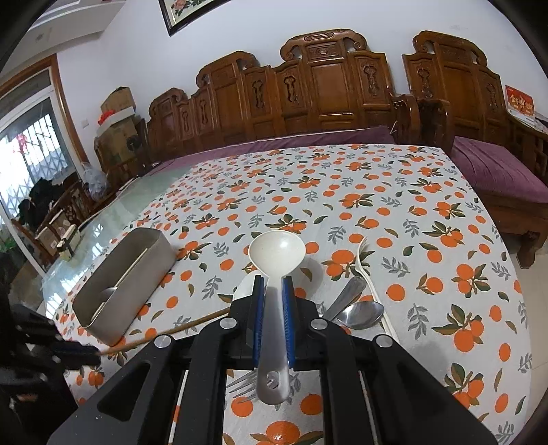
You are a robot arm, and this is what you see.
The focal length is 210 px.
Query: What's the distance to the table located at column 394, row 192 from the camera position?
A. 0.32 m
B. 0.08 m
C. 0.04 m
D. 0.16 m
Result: A
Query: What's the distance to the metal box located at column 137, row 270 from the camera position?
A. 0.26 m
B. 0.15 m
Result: A
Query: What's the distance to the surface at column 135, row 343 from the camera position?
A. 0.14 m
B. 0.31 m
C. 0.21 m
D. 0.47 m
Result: C
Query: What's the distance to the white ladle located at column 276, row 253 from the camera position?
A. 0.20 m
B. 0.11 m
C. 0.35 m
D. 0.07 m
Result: A
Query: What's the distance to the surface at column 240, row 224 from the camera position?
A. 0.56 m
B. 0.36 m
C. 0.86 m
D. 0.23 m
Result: B
